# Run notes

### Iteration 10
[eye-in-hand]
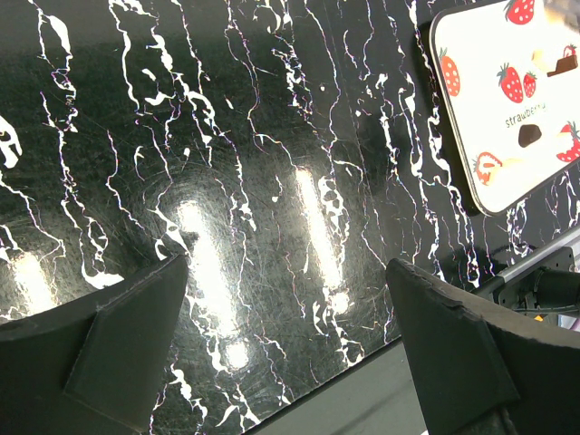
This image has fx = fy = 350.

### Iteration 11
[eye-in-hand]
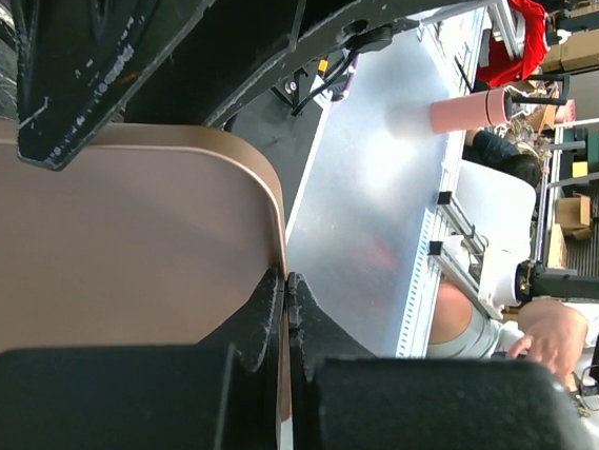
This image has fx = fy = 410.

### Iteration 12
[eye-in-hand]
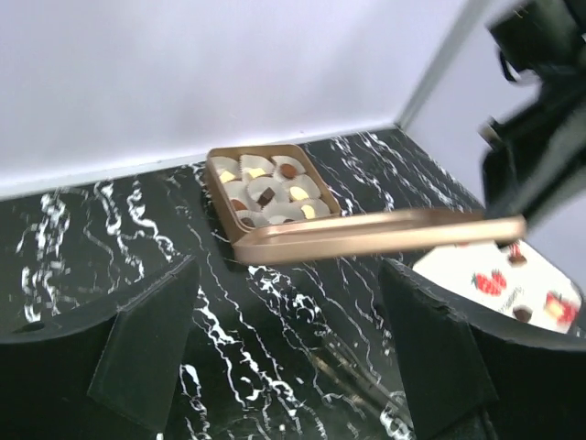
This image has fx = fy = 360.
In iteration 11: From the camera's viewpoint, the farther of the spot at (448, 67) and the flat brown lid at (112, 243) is the spot at (448, 67).
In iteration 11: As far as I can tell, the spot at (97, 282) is 6.2 inches from the camera.

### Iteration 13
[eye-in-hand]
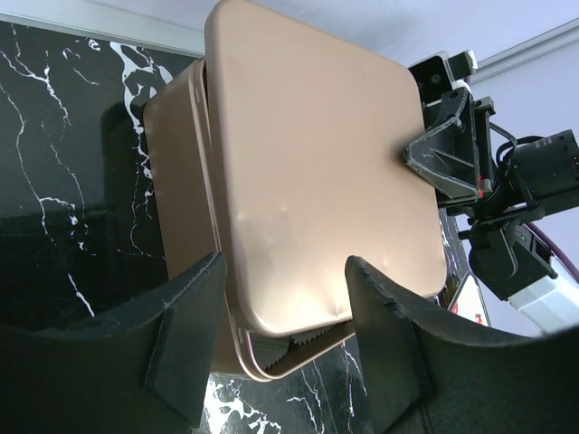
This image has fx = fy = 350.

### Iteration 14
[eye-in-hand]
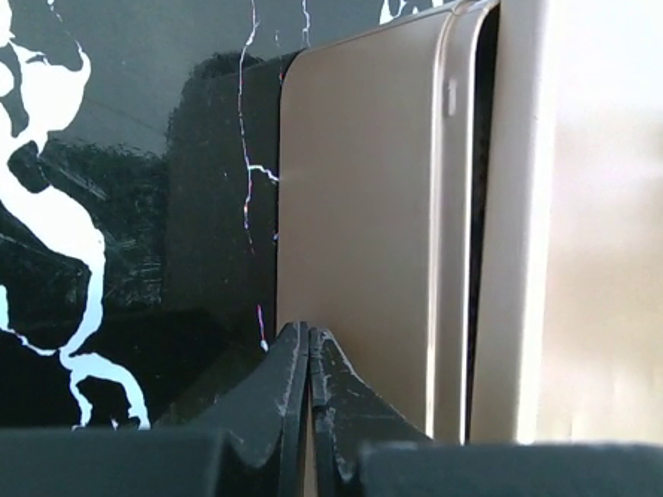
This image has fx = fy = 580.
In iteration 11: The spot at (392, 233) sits 27.3 inches from the camera.
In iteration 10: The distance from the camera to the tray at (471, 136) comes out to 18.0 inches.
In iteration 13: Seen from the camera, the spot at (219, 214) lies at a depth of 6.8 inches.
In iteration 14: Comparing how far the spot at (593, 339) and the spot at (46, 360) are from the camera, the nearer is the spot at (46, 360).
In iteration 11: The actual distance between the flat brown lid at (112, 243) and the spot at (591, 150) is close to 160.1 inches.
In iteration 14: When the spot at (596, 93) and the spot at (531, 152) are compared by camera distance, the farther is the spot at (596, 93).
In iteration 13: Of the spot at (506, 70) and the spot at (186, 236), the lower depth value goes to the spot at (186, 236).
